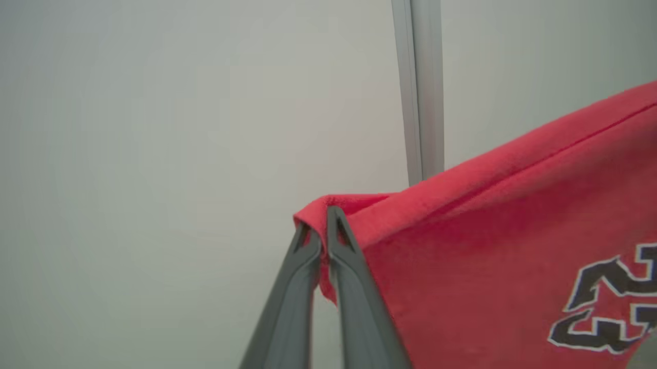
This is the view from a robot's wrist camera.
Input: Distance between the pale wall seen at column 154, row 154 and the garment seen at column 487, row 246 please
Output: ~353 millimeters
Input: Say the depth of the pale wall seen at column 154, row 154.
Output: I'd say 303 millimeters.
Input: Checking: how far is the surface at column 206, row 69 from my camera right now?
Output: I'd say 289 millimeters.
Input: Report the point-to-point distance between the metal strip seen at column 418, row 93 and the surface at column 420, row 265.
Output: My estimate is 302 millimeters.
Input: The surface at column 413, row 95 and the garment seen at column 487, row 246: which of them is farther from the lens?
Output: The surface at column 413, row 95, by depth.
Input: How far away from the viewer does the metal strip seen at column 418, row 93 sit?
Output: Close to 385 millimeters.
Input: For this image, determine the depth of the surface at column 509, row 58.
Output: About 401 millimeters from the camera.
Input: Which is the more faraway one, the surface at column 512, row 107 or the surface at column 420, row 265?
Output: Looks like the surface at column 512, row 107.
